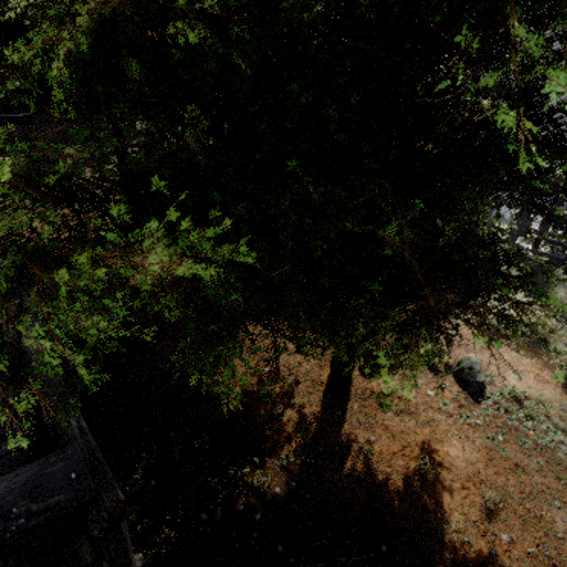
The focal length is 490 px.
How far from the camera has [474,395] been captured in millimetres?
10865

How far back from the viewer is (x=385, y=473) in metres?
8.88

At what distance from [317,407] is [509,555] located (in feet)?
13.8

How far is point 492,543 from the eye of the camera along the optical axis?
7.80m

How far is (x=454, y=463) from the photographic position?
30.1ft

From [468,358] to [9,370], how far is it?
9.39 meters

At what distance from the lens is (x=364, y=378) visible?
11.1 m

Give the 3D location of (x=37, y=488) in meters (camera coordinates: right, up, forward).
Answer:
(-1.98, -1.67, 4.18)

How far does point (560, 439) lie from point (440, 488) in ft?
10.4

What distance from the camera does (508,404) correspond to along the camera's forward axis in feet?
34.8

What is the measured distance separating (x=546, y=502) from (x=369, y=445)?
3247 mm

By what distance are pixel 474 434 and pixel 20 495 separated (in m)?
8.42

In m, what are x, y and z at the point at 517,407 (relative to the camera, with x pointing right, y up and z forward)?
(5.23, -2.74, 10.61)

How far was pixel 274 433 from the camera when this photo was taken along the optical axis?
9.53 m

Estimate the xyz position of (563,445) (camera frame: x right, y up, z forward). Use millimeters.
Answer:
(5754, -3307, 9734)

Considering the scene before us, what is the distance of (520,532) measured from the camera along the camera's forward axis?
26.3 ft

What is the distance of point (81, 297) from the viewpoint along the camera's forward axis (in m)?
3.16
